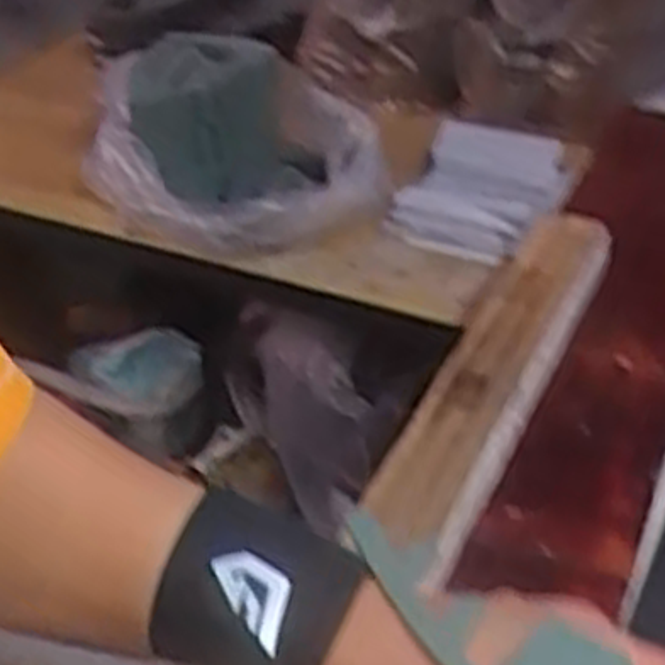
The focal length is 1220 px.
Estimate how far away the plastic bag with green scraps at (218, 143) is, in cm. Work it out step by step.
Edge pixels: (81, 165), (387, 163)
Actual size ≈ 27.9 cm
Apparent size = sqrt((387 - 81)^2 + (165 - 163)^2) = 306 px
Depth = focal length * actual size / apparent size = 1220 * 27.9 / 306 = 111.2 cm
